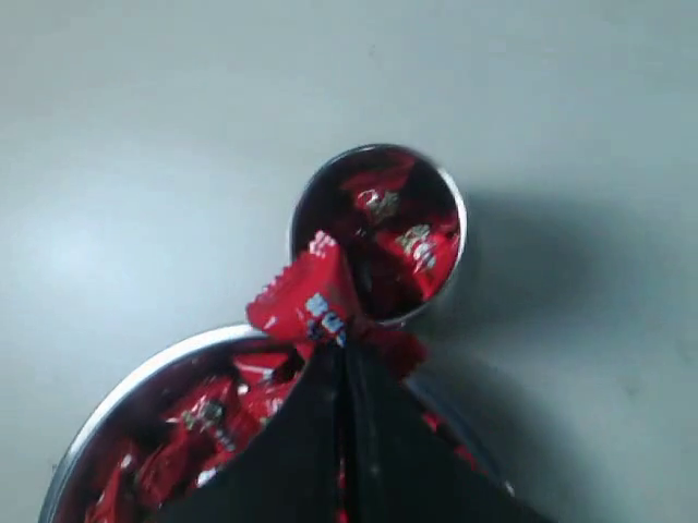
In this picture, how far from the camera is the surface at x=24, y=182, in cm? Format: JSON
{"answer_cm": 34.2}
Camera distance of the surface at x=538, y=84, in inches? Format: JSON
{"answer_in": 10.4}
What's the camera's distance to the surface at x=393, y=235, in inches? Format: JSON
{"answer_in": 8.7}
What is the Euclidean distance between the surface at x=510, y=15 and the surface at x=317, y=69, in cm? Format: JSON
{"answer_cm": 10.4}
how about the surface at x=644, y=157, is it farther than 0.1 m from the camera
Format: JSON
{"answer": true}
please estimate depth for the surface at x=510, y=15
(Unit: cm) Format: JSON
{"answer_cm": 27.5}
